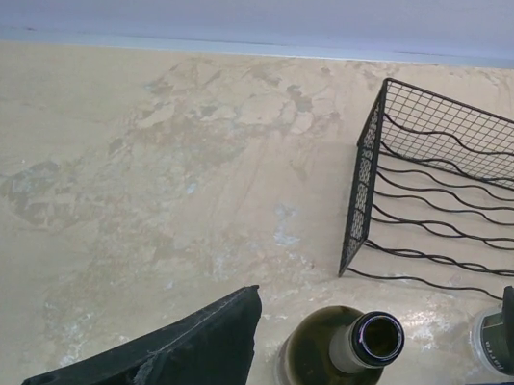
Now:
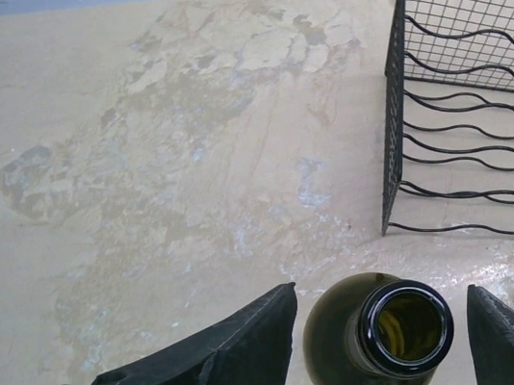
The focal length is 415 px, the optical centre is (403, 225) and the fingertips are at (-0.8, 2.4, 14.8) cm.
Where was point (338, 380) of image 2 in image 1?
[313, 377]
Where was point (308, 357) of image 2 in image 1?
[291, 361]
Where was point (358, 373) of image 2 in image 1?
[330, 374]
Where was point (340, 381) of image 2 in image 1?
[314, 378]
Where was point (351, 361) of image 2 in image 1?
[328, 363]
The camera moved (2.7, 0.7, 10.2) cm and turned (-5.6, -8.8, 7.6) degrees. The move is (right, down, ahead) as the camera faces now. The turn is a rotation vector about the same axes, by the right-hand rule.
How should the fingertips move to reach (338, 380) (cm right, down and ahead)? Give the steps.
Same point in image 1: (313, 377)
Lens distortion: small
Without the rotation = (313, 377) rotated by (5.6, 8.8, -7.6) degrees = (397, 336)
Parallax in x = 397 - 338 = 59 px
Pixels from centre = 397 - 403 = -6 px
Depth = (focal length · move right - pixels from centre · move ahead) / parallax = (415 · 2.7 - (-6) · 10.2) / 59 = (1120.5 - (-61.2)) / 59 = 1181.7 / 59 = 20.0 cm
Right of the camera = (x - centre x) · depth / focal length = (338 - 403) · 20.0 / 415 = -3.1 cm
Down from the camera = (y - centre y) · depth / focal length = (380 - 225) · 20.0 / 415 = 7.5 cm
From the fingertips = (right, down, depth) - fingertips = (-3.1, 7.5, 20.0) - (-0.8, 2.4, 14.8) = (-2.3, 5.1, 5.2) cm
Would the fingertips close on that exact spot? no
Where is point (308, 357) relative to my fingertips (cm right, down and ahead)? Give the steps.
Same point in image 1: (291, 361)
Lens distortion: small
Without the rotation = (291, 361) rotated by (5.6, 8.8, -7.6) degrees = (374, 323)
Parallax in x = 374 - 308 = 66 px
Pixels from centre = 374 - 403 = -29 px
Depth = (focal length · move right - pixels from centre · move ahead) / parallax = (415 · 2.7 - (-29) · 10.2) / 66 = (1120.5 - (-295.8)) / 66 = 1416.3 / 66 = 21.5 cm
Right of the camera = (x - centre x) · depth / focal length = (308 - 403) · 21.5 / 415 = -4.9 cm
Down from the camera = (y - centre y) · depth / focal length = (357 - 225) · 21.5 / 415 = 6.8 cm
From the fingertips = (right, down, depth) - fingertips = (-4.9, 6.8, 21.5) - (-0.8, 2.4, 14.8) = (-4.1, 4.4, 6.7) cm
Would the fingertips close on that exact spot? no
